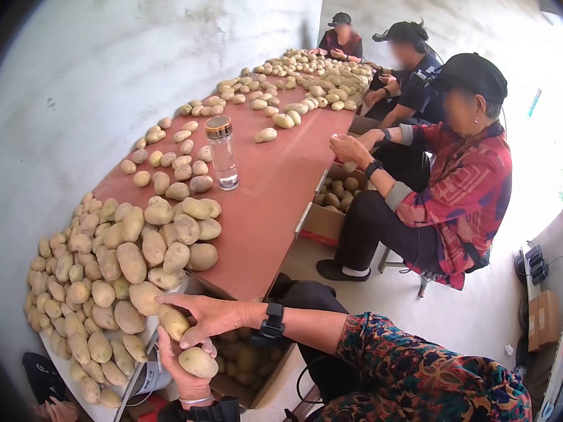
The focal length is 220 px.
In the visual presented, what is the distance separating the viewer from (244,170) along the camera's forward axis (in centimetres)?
66.3

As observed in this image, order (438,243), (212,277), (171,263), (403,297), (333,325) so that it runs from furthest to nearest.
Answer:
(403,297)
(438,243)
(212,277)
(171,263)
(333,325)

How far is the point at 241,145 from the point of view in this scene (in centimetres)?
75.2

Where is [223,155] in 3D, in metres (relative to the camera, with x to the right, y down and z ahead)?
(-0.149, -0.143, 0.530)

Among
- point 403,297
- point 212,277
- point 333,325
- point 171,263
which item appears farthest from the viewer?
point 403,297

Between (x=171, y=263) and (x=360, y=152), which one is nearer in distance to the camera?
(x=171, y=263)

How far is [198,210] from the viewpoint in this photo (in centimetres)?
45.6

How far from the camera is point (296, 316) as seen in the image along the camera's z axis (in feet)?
1.02

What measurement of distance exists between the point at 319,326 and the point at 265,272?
19.1 centimetres

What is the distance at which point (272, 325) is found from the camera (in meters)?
0.30

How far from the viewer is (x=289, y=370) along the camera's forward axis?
44.3 centimetres

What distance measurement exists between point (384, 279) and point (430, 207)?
54.8 cm

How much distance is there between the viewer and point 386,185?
20.57 inches

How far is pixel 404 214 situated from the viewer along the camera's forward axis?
0.49m

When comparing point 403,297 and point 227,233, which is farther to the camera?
point 403,297

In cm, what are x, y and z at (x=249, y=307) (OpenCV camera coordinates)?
(-5.2, 14.9, 31.0)

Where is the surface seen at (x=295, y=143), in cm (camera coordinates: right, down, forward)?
(4.7, -24.5, 75.2)

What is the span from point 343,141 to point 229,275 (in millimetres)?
476

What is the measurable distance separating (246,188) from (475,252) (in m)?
0.79

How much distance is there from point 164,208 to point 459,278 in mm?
962

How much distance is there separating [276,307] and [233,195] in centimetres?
36.7

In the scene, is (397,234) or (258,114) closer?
(397,234)

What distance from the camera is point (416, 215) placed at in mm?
458
